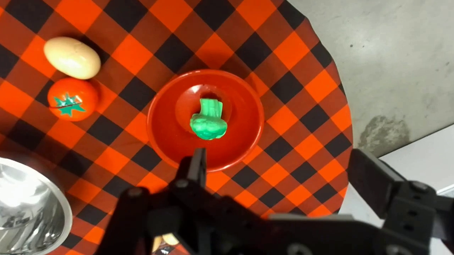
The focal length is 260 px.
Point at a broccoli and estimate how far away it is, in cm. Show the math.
Pixel: (209, 122)
Edges: (208, 98), (208, 140)
Size in pixels = 140 - 98 = 42 px
Real size ≈ 6.1 cm
Depth = focal length × real size / size in pixels = 260 × 6.1 / 42 = 37.8 cm
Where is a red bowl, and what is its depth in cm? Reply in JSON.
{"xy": [243, 124], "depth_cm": 40.2}
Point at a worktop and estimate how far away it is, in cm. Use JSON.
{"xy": [308, 85], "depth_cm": 41.2}
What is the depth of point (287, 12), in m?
0.359
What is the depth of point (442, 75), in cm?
107.2
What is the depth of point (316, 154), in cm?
47.9
